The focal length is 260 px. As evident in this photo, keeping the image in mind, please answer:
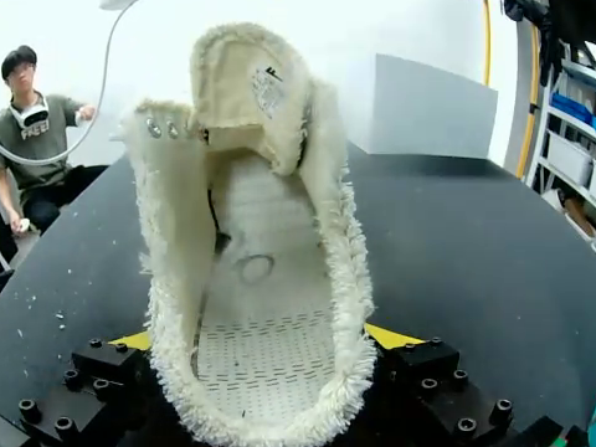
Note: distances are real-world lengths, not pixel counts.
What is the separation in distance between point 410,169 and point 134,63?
1399 mm

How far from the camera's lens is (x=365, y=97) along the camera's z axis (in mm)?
321

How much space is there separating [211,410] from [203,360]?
0.144 feet

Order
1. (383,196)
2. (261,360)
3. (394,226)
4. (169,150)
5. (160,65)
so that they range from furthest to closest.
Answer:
(160,65), (383,196), (394,226), (169,150), (261,360)

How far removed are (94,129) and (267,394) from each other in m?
1.610

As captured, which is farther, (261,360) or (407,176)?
(407,176)

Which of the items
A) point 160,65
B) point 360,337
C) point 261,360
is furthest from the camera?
point 160,65

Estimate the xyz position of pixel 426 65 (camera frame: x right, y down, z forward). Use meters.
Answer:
(0.186, -0.222, 0.288)

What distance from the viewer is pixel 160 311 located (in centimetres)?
6.6

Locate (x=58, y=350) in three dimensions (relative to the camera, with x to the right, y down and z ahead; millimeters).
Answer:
(-126, 67, 84)

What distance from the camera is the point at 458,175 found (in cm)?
31.0

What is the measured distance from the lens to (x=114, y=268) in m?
0.142

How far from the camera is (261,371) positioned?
0.279 ft

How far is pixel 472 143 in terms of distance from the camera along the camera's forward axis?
0.381m

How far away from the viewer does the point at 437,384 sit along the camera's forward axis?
60mm

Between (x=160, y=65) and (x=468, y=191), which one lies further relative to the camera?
(x=160, y=65)

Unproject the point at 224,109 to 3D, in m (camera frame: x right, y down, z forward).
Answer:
(-0.043, -0.069, 0.143)

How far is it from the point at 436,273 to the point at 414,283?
0.071 feet

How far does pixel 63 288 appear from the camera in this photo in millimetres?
121

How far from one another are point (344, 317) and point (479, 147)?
1.611 ft

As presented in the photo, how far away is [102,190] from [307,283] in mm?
276

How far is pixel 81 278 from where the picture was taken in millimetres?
131

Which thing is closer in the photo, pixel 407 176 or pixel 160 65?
pixel 407 176
